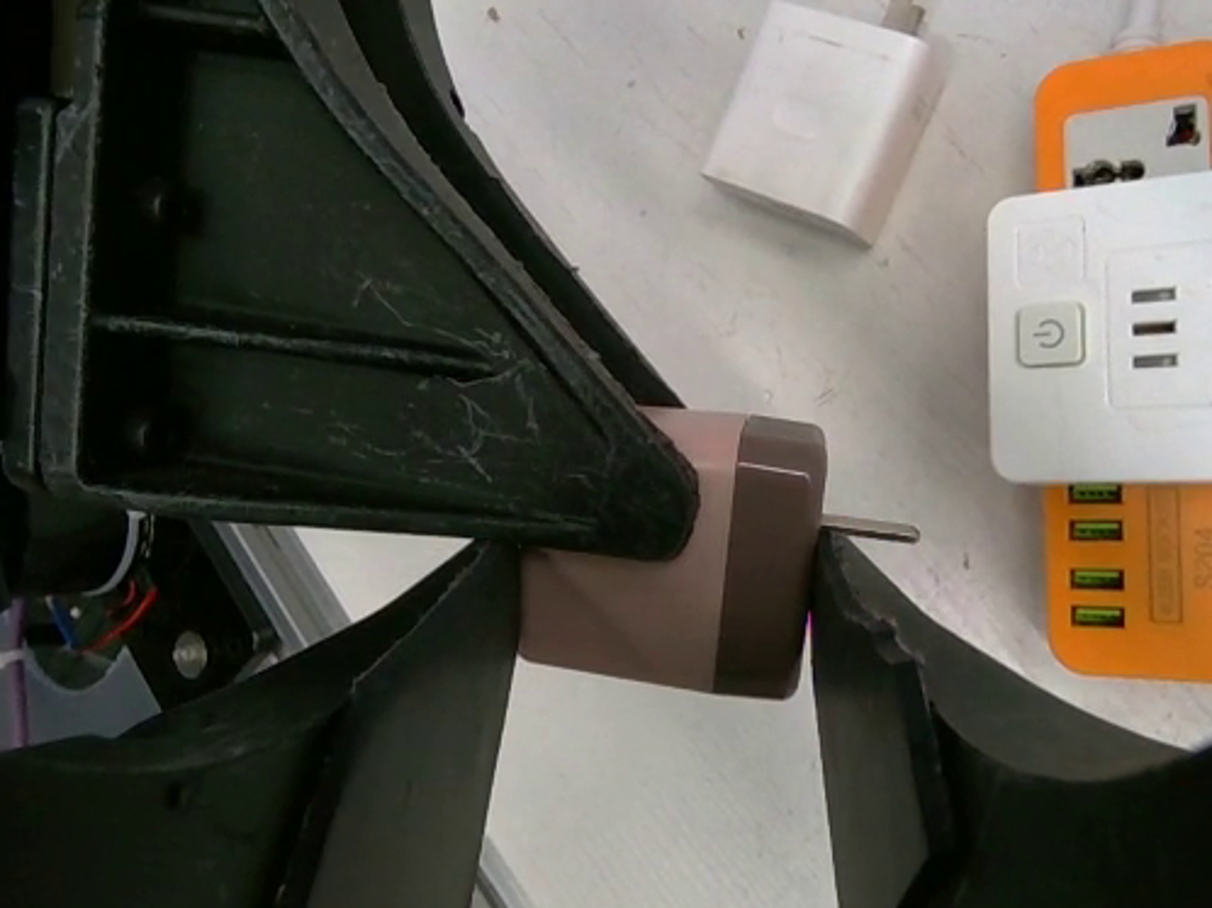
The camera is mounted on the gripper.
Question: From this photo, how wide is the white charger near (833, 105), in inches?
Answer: 2.2 in

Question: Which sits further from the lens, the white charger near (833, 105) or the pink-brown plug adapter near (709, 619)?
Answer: the white charger

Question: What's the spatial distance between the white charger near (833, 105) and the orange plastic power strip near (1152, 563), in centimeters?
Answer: 15.1 cm

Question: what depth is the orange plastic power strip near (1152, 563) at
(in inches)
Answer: 9.3 in

